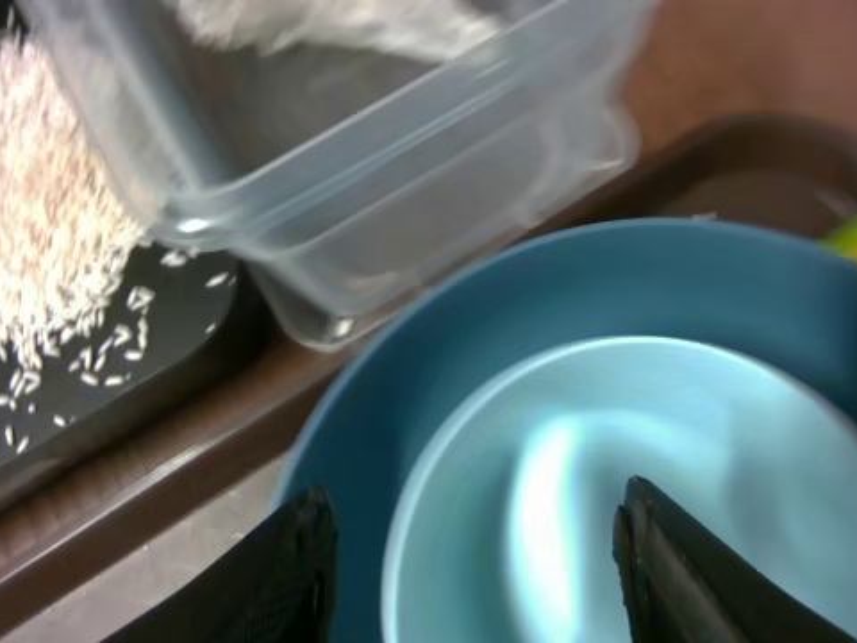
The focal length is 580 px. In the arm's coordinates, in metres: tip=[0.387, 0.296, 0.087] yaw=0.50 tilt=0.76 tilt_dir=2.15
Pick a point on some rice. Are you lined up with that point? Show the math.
Rice: pixel (20, 234)
Going straight down, the gripper lands at: (485, 525)
Offset right in the picture ≈ -0.181 m
Offset up in the picture ≈ 0.103 m
Picture right, in the arm's axes = (cos(yaw), sin(yaw)) = (cos(0.50), sin(0.50)) = (0.878, 0.479)
Picture up, in the arm's axes = (-sin(yaw), cos(yaw)) = (-0.479, 0.878)
Move = offset right × picture right + offset up × picture up = -0.181 × (0.878, 0.479) + 0.103 × (-0.479, 0.878) = (-0.208, 0.004) m
New position = tip + move = (0.387, 0.296) + (-0.208, 0.004) = (0.179, 0.300) m
Length of the move = √((-0.208)² + 0.004²) = 0.208 m
Lined up (within 0.02 m)? 0.208 ≥ 0.02, so no
